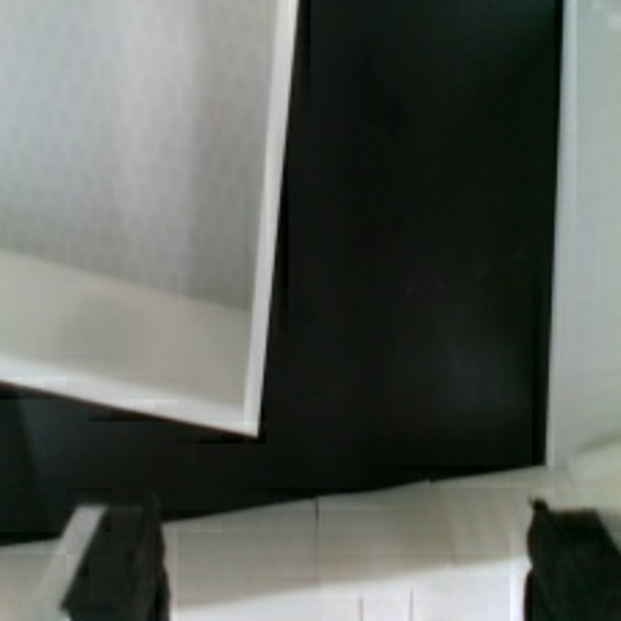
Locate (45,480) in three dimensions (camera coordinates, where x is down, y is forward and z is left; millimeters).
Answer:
(41, 185, 113)

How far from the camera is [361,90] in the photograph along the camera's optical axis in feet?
0.51

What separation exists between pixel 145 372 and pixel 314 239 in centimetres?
6.6

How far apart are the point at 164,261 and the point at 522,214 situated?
0.14 metres

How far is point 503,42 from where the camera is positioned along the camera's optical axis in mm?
155

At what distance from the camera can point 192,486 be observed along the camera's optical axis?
190mm

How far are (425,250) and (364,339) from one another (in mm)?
31

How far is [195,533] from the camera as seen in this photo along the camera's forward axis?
189 mm

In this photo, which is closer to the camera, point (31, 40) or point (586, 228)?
point (31, 40)

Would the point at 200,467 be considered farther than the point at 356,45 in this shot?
Yes

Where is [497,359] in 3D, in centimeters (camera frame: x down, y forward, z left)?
(1.3, 18.5, -7.7)

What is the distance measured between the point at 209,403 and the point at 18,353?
5.8 centimetres

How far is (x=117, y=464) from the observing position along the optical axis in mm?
185

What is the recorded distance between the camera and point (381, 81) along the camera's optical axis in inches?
6.11

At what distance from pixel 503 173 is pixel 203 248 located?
0.11 m

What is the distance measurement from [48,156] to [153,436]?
0.07 m

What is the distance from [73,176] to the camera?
0.16 meters

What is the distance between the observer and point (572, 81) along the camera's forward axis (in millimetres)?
159

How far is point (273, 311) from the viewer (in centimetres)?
17.4

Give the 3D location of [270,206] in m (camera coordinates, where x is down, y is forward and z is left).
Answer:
(-0.015, 0.120, 0.012)

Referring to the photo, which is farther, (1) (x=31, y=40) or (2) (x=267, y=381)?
(2) (x=267, y=381)
